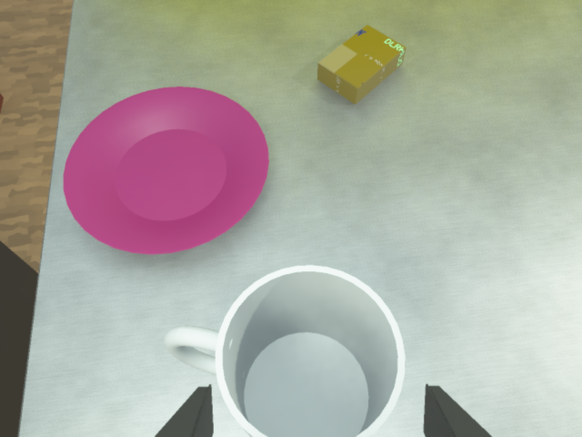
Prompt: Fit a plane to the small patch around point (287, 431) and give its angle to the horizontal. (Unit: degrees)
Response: 0

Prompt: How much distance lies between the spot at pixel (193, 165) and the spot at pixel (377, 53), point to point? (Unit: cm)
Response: 18.9

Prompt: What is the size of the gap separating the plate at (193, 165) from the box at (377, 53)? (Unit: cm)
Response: 7.9

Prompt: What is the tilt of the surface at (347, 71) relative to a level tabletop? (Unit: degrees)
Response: 0

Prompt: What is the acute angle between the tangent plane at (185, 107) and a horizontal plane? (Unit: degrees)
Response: 22

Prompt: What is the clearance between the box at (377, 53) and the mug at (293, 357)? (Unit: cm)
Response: 20.3

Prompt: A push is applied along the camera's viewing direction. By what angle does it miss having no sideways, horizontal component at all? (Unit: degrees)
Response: 29

